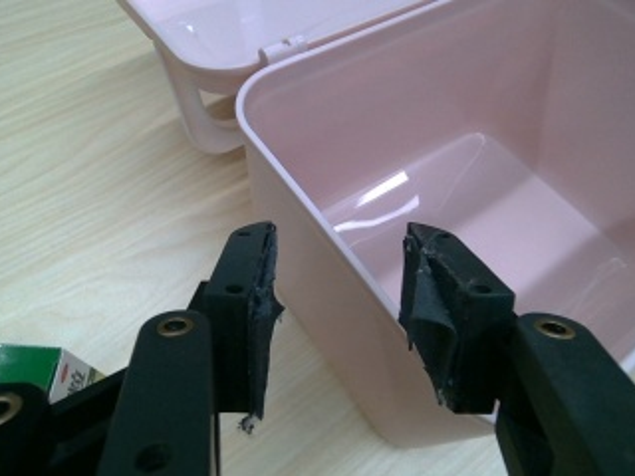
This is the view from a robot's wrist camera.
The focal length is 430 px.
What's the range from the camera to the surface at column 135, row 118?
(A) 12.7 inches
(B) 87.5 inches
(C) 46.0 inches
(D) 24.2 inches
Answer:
A
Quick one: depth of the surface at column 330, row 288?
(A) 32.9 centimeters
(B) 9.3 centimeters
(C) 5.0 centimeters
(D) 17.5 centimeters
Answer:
D
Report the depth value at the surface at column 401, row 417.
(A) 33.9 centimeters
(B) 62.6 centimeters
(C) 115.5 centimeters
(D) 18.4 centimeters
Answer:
D
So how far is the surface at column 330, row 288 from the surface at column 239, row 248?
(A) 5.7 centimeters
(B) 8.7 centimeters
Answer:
B
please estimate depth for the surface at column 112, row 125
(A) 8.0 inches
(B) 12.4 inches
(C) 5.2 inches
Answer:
B
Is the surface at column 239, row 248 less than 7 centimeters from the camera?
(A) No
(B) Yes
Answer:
A
